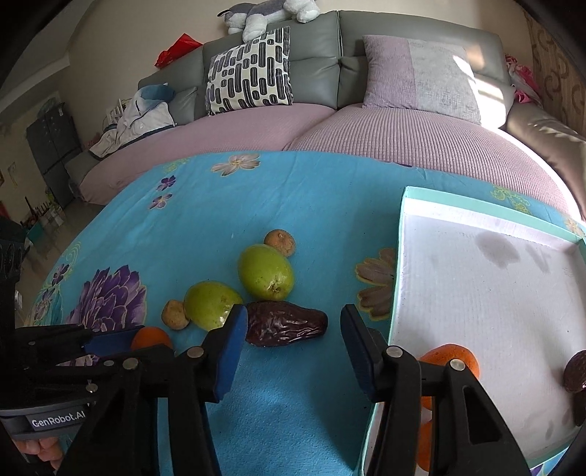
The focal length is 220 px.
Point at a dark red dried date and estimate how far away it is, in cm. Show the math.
Location: (275, 323)
Edge pixels: (286, 301), (286, 344)
Size in the image = 344 - 301 = 43 px
Actual size ≈ 2.7 cm
Distance from the camera = focal length · actual size / size in the image = 220 · 2.7 / 43 = 13.8 cm
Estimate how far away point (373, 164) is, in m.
0.279
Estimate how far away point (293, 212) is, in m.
0.235
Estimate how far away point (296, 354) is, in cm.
13.3
